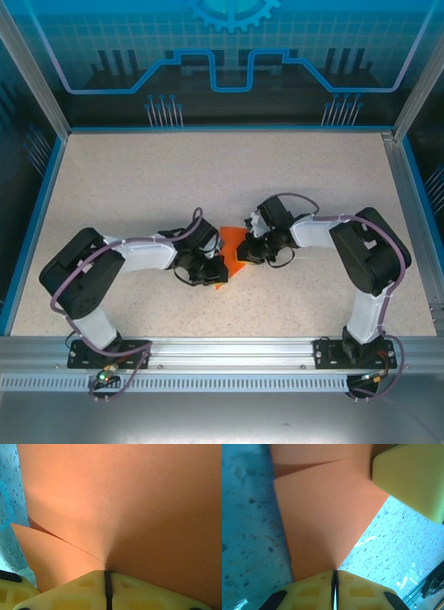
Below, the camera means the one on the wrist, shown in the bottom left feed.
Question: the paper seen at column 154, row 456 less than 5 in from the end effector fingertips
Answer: yes

